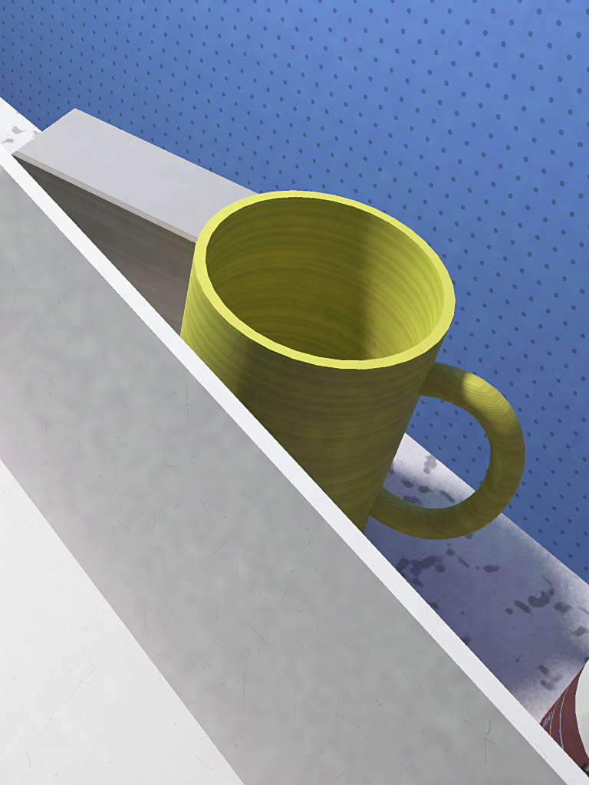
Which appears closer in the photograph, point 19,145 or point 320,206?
point 320,206

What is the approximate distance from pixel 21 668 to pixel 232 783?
68 mm

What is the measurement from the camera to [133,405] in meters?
0.260

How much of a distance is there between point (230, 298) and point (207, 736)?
130 millimetres

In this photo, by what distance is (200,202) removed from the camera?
37.3cm

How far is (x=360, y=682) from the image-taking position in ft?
0.738

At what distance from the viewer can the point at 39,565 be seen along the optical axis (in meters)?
0.327

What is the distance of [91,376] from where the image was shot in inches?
10.74

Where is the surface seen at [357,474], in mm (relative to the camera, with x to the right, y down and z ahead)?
(18, 23, 308)

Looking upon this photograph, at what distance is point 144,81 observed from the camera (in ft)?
2.038

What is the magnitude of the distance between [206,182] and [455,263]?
17.5cm

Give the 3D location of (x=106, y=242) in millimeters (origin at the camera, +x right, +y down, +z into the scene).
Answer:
(-66, -53, 378)

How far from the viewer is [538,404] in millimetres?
519

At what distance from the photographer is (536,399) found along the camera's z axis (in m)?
0.519

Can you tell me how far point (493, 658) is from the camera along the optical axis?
341 millimetres

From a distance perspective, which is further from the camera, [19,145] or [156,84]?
[156,84]

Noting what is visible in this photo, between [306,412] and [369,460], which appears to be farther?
[369,460]

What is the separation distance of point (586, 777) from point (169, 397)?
0.389ft

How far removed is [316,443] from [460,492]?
11.2 cm

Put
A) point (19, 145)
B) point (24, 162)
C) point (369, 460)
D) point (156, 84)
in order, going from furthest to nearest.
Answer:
point (156, 84), point (19, 145), point (24, 162), point (369, 460)

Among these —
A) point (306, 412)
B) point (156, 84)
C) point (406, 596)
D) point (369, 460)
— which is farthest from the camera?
point (156, 84)

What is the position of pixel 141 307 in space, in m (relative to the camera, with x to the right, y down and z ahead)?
(-0.035, -0.019, 0.243)
